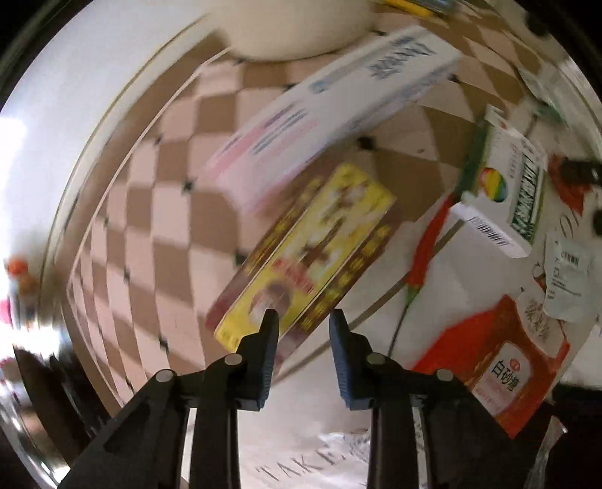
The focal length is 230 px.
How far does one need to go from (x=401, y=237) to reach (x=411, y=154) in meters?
0.09

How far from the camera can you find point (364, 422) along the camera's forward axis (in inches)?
7.66

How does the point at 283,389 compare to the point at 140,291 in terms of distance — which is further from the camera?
the point at 140,291

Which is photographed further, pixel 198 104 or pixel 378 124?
pixel 198 104

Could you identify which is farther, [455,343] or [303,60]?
[303,60]

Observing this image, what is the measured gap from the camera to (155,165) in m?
0.26

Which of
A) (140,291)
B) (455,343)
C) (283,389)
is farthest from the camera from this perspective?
(140,291)

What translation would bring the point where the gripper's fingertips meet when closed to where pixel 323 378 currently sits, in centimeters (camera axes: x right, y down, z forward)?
(2.3, 8.9, 7.6)

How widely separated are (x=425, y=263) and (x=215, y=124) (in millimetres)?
282

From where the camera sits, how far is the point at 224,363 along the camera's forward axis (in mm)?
77

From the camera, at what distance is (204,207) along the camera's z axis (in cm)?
23.9

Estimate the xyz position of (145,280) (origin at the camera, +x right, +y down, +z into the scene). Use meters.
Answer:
(-0.208, 0.034, 0.258)

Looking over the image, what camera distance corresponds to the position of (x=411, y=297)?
0.19 metres

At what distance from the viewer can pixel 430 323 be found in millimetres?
184

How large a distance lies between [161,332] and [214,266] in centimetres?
12.7

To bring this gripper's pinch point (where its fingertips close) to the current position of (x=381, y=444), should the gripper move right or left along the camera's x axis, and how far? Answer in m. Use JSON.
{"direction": "right", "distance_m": 0.021}

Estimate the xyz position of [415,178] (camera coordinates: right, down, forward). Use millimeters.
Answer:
(109, -73, 191)

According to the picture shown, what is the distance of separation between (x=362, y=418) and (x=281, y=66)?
1.408ft

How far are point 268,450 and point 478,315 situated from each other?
29.4 cm

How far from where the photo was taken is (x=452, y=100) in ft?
0.59

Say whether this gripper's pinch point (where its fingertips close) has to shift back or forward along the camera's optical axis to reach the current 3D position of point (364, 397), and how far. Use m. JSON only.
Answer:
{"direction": "back", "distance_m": 0.065}

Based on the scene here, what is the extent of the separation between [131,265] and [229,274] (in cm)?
17.4

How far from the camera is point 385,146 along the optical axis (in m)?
0.20

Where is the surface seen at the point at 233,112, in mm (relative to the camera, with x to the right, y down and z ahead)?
(-82, -174, 235)

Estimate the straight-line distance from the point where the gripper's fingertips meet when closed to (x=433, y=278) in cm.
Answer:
13.4

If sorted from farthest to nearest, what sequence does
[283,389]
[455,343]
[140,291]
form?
[140,291] > [283,389] > [455,343]

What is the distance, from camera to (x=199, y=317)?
237mm
